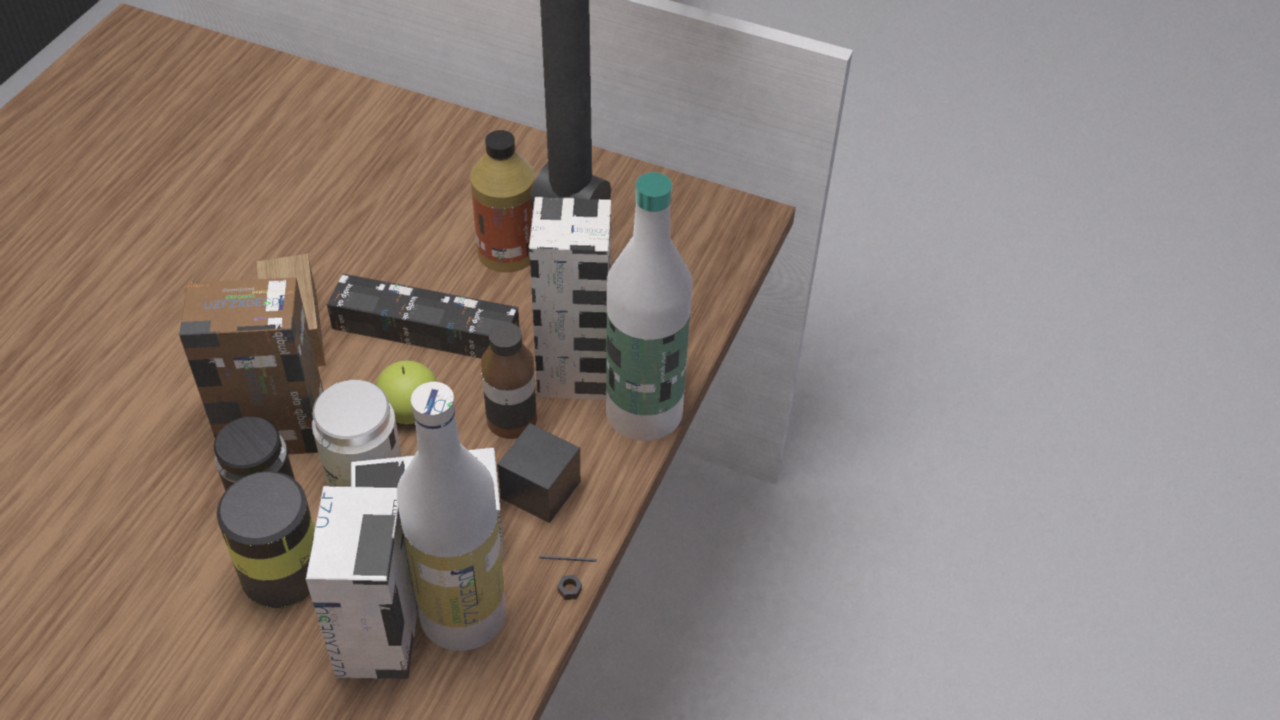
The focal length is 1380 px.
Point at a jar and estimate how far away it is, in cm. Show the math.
Location: (353, 428)
Edge pixels: (316, 441), (395, 422)
Span in the image = √((395 - 316)² + (441 - 422)²) = 81 px
True span ≈ 7.1 cm
Distance = focal length × true span / span in the image = 1380 × 7.1 / 81 = 121.0 cm
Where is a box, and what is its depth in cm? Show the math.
Location: (570, 296)
Edge pixels: (532, 297), (606, 299)
Span in the image = √((606 - 532)² + (299 - 297)²) = 74 px
True span ≈ 6.8 cm
Distance = focal length × true span / span in the image = 1380 × 6.8 / 74 = 126.8 cm
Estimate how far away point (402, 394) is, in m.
1.312
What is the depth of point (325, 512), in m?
1.093
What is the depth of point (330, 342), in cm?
141.9
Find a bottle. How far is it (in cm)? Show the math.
Location: (648, 321)
Edge pixels: (607, 305), (690, 307)
Span in the image = √((690 - 607)² + (307 - 305)²) = 83 px
True span ≈ 7.3 cm
Distance = focal length × true span / span in the image = 1380 × 7.3 / 83 = 121.4 cm
